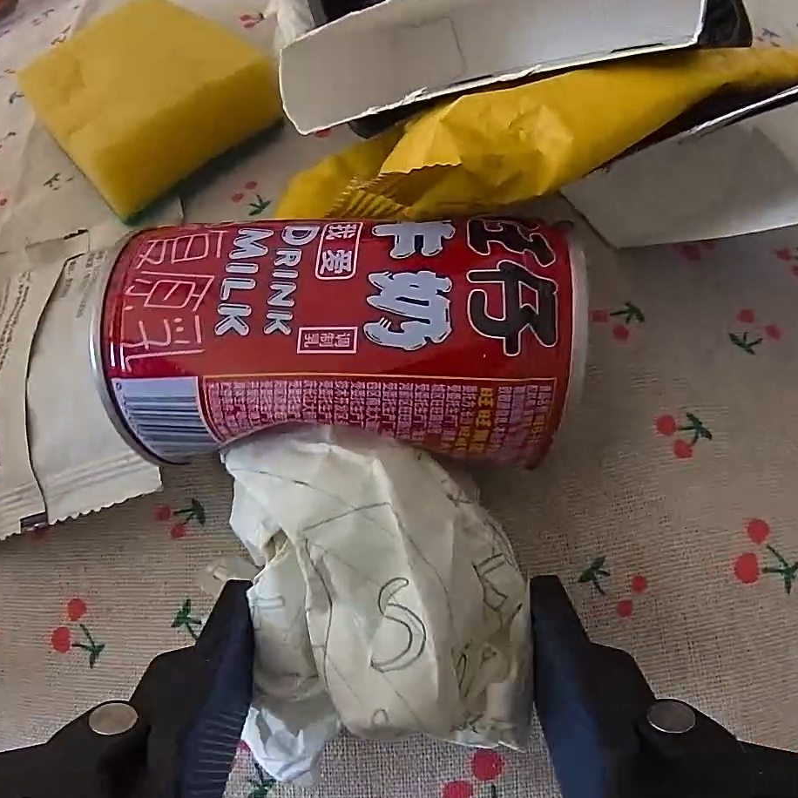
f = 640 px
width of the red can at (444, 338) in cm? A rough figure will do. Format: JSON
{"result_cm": 3}
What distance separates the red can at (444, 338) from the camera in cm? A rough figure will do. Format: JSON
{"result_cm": 9}
